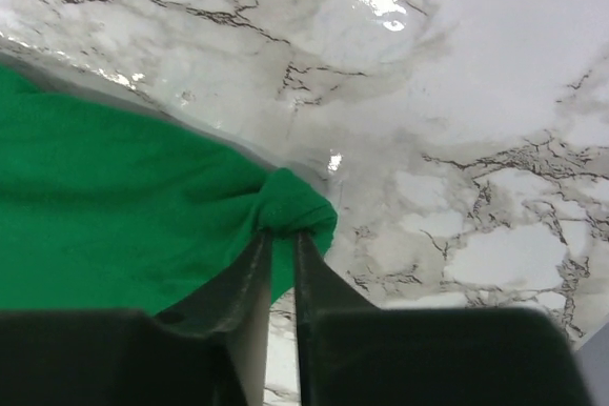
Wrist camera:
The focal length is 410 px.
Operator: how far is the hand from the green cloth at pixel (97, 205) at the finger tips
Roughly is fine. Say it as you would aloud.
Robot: Seven centimetres.
